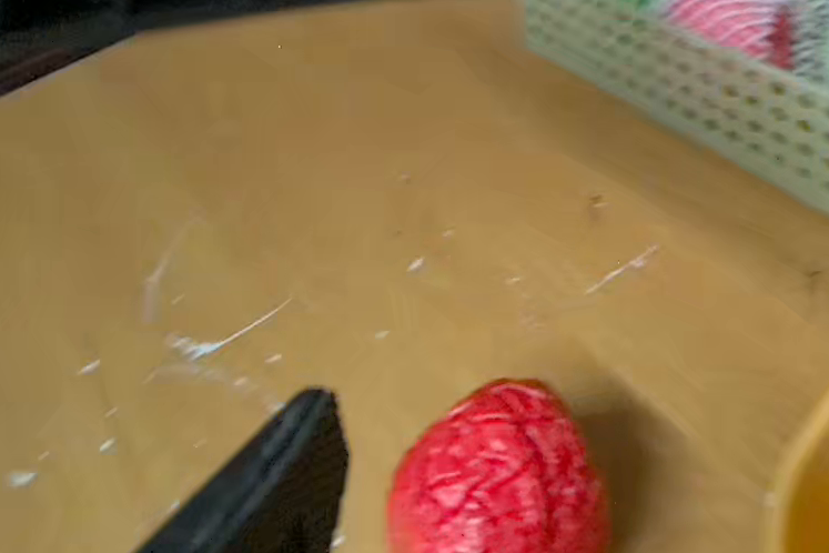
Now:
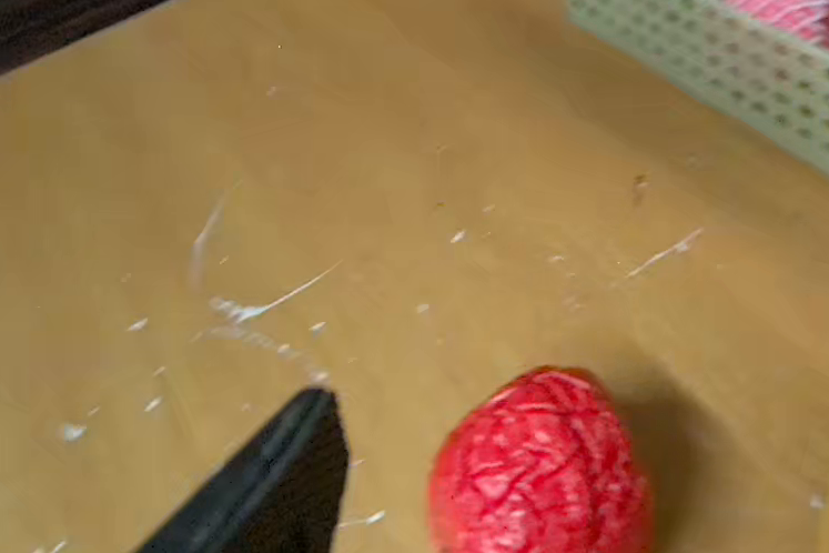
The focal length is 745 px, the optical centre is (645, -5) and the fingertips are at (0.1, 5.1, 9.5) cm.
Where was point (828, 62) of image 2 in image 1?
[773, 77]
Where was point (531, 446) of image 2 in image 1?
[487, 454]
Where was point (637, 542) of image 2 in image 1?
[592, 544]
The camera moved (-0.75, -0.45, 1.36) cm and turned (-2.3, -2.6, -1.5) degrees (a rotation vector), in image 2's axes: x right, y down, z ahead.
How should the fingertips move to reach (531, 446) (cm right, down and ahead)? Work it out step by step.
Same point in image 1: (487, 454)
Lens distortion: small
Without the rotation = (487, 454) rotated by (2.3, 2.6, 1.5) degrees = (514, 406)
Shift in y = 406 - 446 = -40 px
Pixels from centre = 406 - (-5) = 411 px
Depth = (focal length · move down - pixels from centre · move ahead) / shift = (745 · (-0.45) - 411 · 1.36) / (-40) = (-335.25 - 558.96) / (-40) = -894.21 / (-40) = 22.4 cm
Right of the camera ≈ -3.4 cm
Down from the camera ≈ 12.6 cm
Offset = (right, down, depth) - fingertips = (-3.4, 12.6, 22.4) - (0.1, 5.1, 9.5) = (-3.5, 7.5, 12.9) cm
Between the fingers? no
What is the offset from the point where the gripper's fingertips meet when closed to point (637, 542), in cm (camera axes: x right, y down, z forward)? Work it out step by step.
Same point in image 1: (592, 544)
Lens distortion: small
Without the rotation = (592, 544) rotated by (2.3, 2.6, 1.5) degrees = (613, 497)
Shift in y = 497 - 542 = -45 px
Pixels from centre = 497 - (-5) = 502 px
Depth = (focal length · move down - pixels from centre · move ahead) / shift = (745 · (-0.45) - 502 · 1.36) / (-45) = (-335.25 - 682.72) / (-45) = -1017.97 / (-45) = 22.6 cm
Right of the camera ≈ -0.3 cm
Down from the camera ≈ 15.4 cm
Offset = (right, down, depth) - fingertips = (-0.3, 15.4, 22.6) - (0.1, 5.1, 9.5) = (-0.4, 10.3, 13.1) cm
Between the fingers? no
